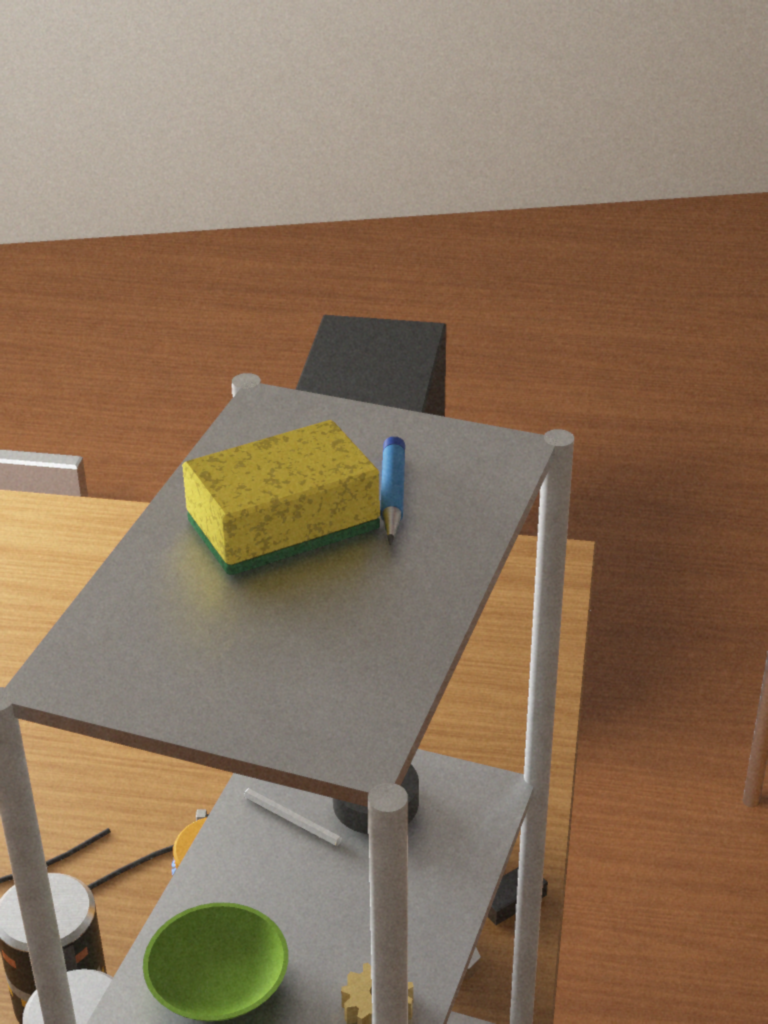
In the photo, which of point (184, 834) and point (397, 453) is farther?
point (184, 834)

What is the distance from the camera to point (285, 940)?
0.963m

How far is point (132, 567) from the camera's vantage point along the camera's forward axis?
84.1 centimetres

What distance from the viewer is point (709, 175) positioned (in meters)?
4.522

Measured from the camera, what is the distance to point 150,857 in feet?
4.601

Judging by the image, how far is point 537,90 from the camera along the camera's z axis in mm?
4311

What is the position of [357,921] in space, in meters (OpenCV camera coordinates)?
(-0.016, 0.247, 0.997)

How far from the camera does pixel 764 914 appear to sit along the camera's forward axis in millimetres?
2537

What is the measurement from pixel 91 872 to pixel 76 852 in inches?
1.08

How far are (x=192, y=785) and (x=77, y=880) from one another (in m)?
0.239

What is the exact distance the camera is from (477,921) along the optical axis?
0.997 metres

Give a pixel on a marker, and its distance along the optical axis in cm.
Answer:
(392, 485), 87.6 cm

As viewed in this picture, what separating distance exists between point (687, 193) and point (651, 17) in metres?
0.521

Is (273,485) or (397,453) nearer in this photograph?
(273,485)

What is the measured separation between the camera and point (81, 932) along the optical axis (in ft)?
3.966

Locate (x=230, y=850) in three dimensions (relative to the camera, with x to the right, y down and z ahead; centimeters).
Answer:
(-9.7, 21.3, 104.4)

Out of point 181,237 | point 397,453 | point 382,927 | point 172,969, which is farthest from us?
point 181,237

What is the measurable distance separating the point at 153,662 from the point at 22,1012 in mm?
581
